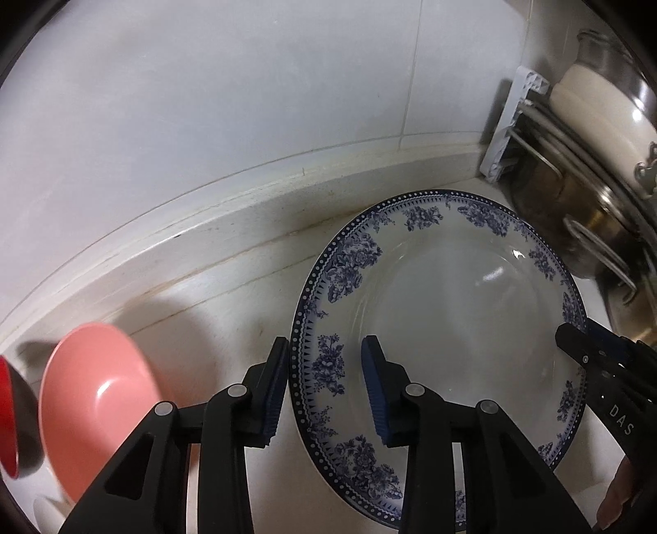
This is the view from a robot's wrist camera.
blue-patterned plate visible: yes
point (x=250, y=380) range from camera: 87 mm
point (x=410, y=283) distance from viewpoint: 150 mm
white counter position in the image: (x=214, y=295)
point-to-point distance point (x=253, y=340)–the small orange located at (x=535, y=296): can't see any small orange
